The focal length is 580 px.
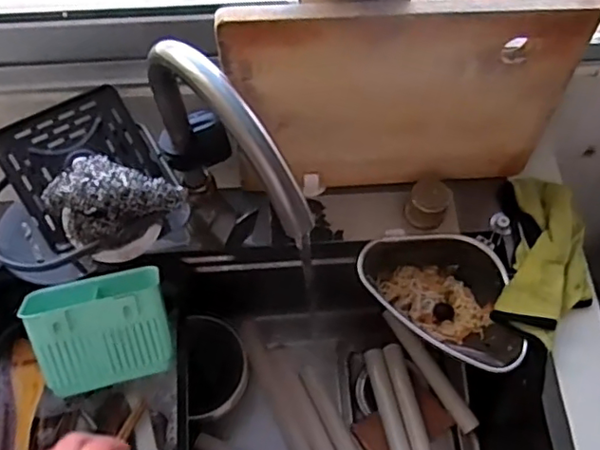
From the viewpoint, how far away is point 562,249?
651 millimetres

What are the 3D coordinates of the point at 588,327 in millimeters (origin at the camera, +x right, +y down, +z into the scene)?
(322, 114, 632)

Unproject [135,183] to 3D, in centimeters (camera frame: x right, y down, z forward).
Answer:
(-13.8, -3.4, 50.3)

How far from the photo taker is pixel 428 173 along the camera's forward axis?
0.711 meters

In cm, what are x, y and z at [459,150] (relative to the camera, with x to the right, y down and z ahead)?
(18.6, -8.6, 67.4)

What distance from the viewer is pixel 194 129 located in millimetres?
548

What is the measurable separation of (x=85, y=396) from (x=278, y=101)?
1.292 ft

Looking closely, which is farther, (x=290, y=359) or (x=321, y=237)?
(x=290, y=359)

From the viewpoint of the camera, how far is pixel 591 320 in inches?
25.04

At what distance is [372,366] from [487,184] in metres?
0.303

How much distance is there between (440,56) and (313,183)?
21.5 centimetres

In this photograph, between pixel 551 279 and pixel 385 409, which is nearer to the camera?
pixel 551 279

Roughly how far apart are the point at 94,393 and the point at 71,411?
0.107ft

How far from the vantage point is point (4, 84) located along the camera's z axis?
2.055ft

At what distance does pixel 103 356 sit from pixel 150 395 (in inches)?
3.08

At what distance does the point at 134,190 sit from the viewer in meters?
0.503

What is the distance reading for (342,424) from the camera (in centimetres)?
79.9

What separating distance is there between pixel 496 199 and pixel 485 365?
0.221 meters

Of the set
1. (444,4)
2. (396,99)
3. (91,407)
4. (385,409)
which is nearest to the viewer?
(444,4)

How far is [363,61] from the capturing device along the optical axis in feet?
1.839

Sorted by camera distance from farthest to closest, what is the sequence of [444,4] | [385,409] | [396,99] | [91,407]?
[385,409] → [91,407] → [396,99] → [444,4]

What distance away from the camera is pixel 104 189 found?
500 millimetres

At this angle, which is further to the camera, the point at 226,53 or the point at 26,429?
the point at 26,429
